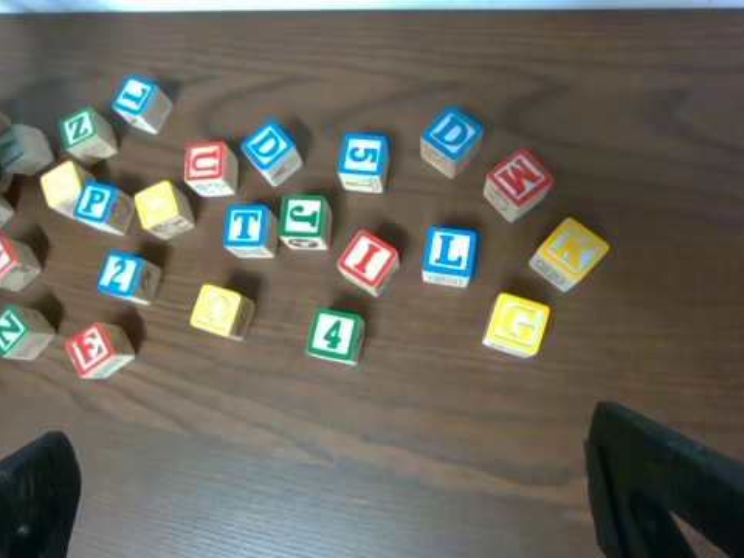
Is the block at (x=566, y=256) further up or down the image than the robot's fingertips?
up
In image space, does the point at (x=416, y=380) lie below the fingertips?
no
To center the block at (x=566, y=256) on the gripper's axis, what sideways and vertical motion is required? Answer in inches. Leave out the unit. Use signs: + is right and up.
(5.9, -1.7)
